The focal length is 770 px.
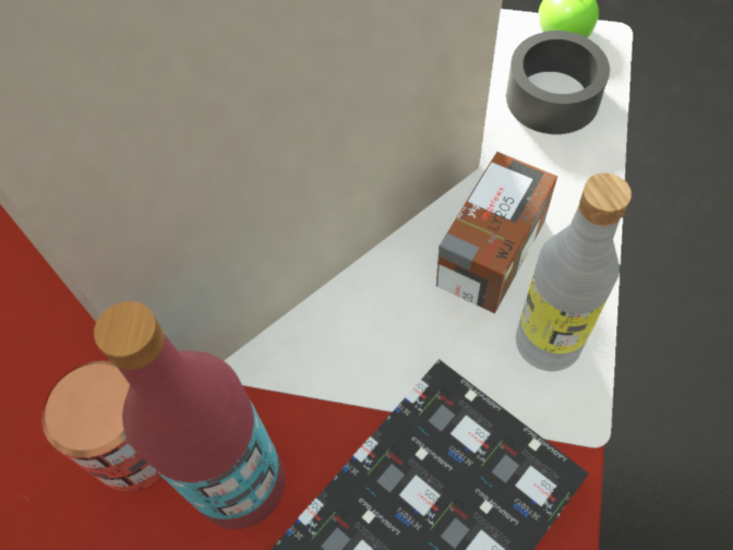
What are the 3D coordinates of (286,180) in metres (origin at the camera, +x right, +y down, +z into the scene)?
(-0.059, -0.069, 0.570)

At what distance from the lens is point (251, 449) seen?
51.4 centimetres

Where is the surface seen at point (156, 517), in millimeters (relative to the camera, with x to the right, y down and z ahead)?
(-171, 198, 634)

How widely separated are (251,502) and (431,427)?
0.157 meters

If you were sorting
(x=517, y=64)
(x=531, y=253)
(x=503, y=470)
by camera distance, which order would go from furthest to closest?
(x=517, y=64) > (x=531, y=253) > (x=503, y=470)

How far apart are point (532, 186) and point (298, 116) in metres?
0.253

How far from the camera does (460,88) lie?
2.140 feet

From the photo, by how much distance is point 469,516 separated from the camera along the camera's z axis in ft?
1.963

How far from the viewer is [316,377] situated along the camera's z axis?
68.6 cm

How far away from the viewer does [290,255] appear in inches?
25.58

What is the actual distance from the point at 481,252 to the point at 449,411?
0.448ft

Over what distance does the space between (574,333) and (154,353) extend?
0.350 metres

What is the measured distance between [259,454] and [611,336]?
1.118ft

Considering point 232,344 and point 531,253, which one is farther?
point 531,253

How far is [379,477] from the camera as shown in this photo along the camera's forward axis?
2.023 ft

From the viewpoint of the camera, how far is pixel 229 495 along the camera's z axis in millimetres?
539

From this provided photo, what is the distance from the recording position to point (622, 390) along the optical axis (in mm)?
1324

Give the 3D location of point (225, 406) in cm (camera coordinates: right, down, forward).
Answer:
(-8.5, 7.9, 46.4)

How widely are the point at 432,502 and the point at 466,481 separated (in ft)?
0.104

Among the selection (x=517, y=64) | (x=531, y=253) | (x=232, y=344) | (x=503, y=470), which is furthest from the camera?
(x=517, y=64)

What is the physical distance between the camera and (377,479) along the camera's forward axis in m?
0.616

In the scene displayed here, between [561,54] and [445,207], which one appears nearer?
[445,207]

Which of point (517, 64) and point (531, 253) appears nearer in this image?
point (531, 253)
